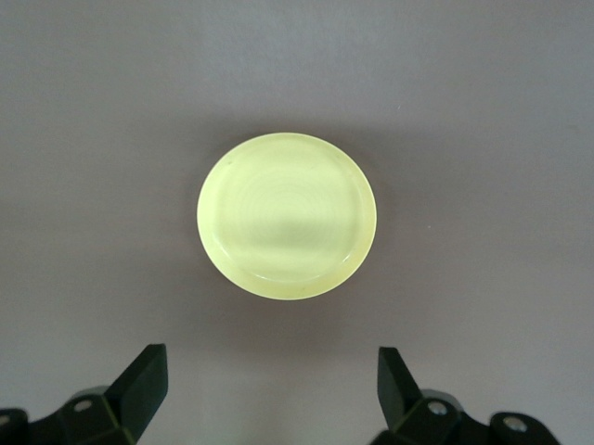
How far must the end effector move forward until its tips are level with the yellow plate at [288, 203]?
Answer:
22.8 centimetres
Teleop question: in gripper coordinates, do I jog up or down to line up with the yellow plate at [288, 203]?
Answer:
up
